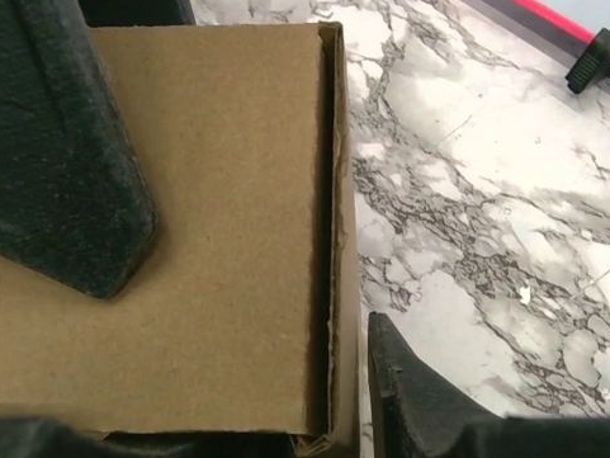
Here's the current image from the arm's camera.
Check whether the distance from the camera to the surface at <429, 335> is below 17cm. no
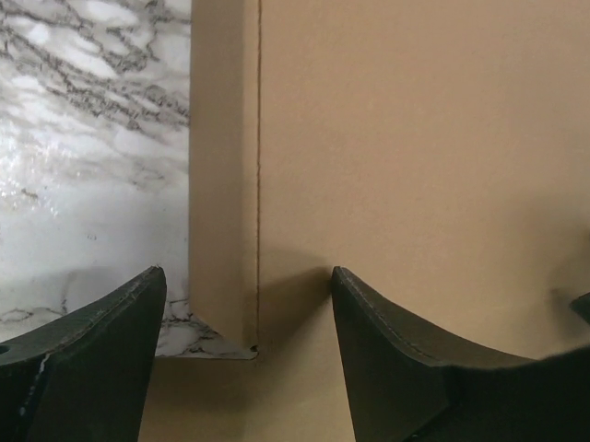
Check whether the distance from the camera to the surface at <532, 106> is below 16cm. no
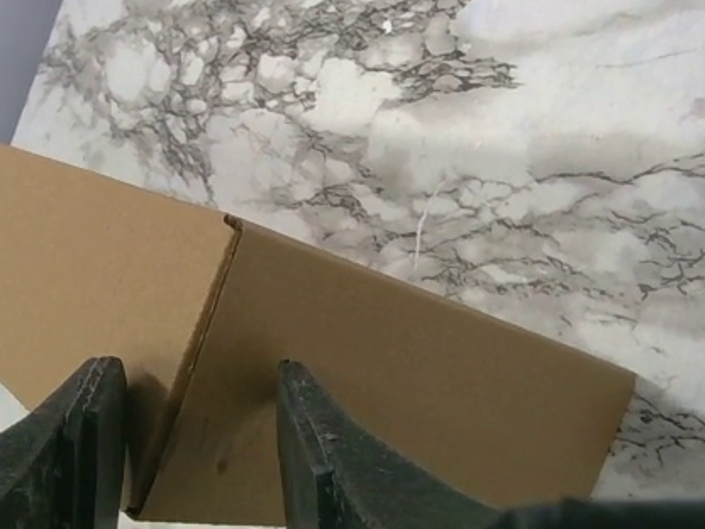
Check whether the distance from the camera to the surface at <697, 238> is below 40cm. yes
